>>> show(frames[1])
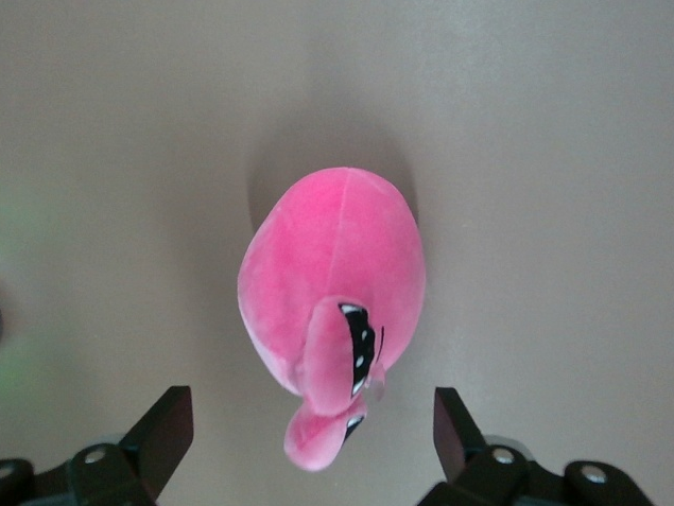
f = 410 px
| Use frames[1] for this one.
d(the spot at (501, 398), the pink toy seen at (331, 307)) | 27.2 centimetres |
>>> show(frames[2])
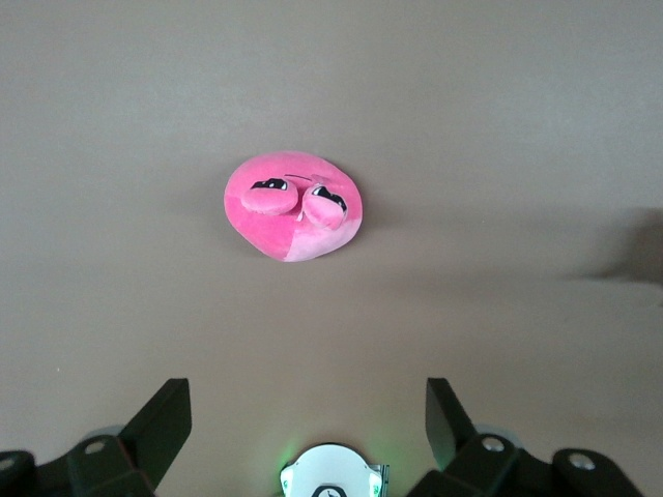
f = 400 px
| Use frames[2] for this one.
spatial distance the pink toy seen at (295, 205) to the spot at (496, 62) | 36.1 centimetres |
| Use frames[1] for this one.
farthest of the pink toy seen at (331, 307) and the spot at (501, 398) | the spot at (501, 398) |
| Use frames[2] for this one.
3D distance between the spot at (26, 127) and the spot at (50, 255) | 20.0 centimetres |
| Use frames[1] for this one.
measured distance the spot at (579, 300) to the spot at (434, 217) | 14.6 centimetres |
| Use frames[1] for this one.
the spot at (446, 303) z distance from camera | 38.1 centimetres |
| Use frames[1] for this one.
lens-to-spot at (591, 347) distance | 36.8 centimetres |
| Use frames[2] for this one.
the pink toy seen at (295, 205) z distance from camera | 44.3 centimetres |
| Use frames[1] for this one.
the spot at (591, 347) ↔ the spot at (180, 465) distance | 49.5 centimetres |
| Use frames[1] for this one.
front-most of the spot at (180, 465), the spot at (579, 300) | the spot at (579, 300) |
